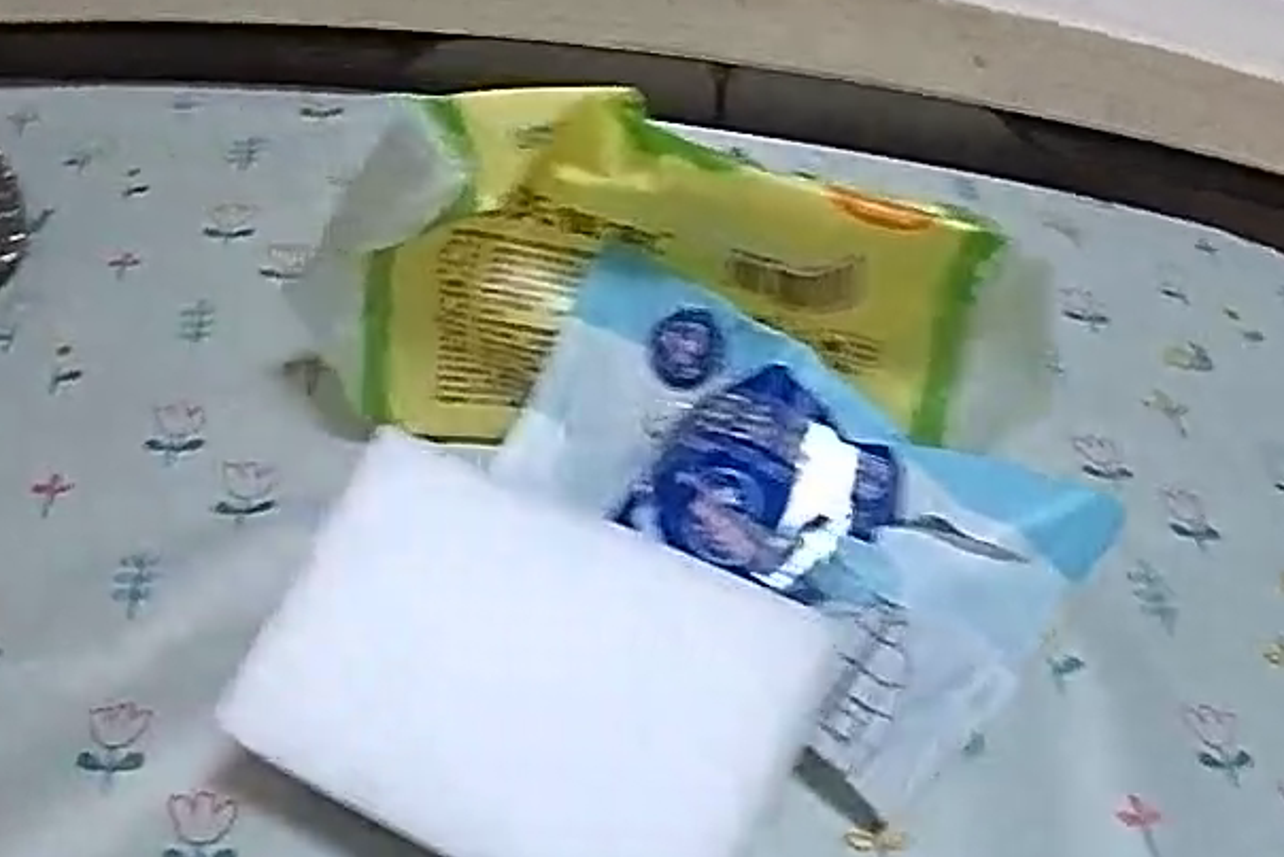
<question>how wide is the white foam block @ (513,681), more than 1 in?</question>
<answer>Yes.</answer>
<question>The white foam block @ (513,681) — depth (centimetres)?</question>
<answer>23.5 cm.</answer>
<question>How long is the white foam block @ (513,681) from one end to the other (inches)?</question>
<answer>3.8 in.</answer>
